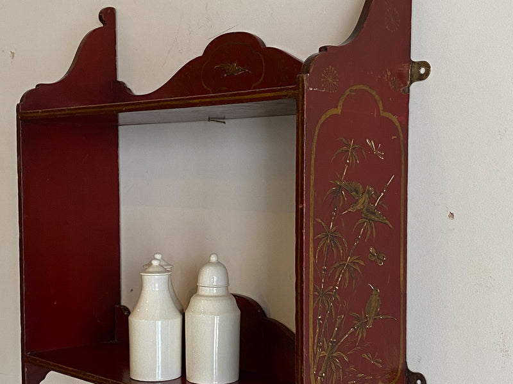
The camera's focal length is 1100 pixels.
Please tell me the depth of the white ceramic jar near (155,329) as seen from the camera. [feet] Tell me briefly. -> It's roughly 5.4 feet from the lens.
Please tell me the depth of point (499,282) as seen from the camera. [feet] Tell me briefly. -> It's roughly 5.0 feet from the lens.
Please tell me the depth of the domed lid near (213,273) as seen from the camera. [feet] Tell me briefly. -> It's roughly 5.3 feet from the lens.
